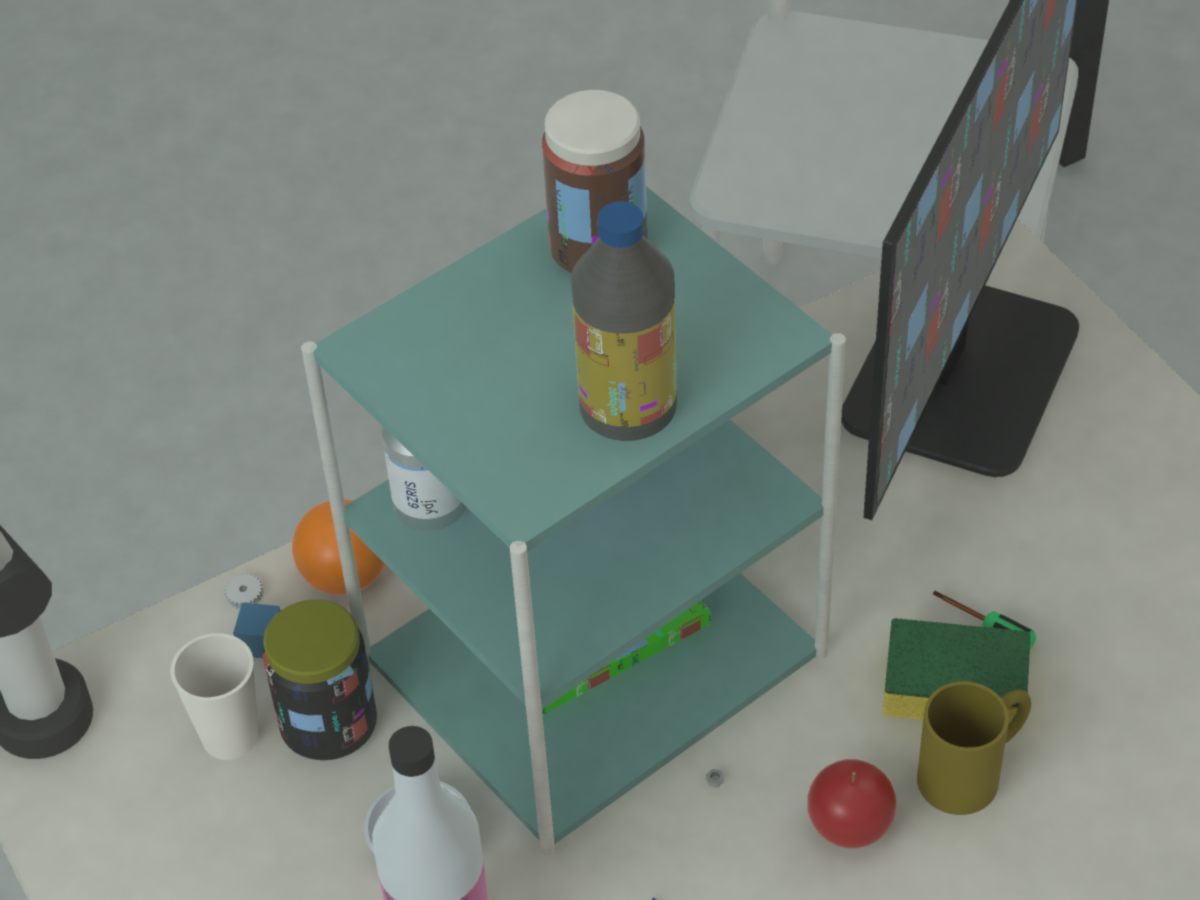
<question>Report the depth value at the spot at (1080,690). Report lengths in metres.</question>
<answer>2.03 m</answer>
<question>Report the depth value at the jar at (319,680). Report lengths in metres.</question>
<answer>1.93 m</answer>
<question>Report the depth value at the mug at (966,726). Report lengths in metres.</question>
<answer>1.97 m</answer>
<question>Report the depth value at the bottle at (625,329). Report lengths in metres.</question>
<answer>1.64 m</answer>
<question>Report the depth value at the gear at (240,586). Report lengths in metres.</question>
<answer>2.13 m</answer>
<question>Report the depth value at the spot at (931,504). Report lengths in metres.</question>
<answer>2.17 m</answer>
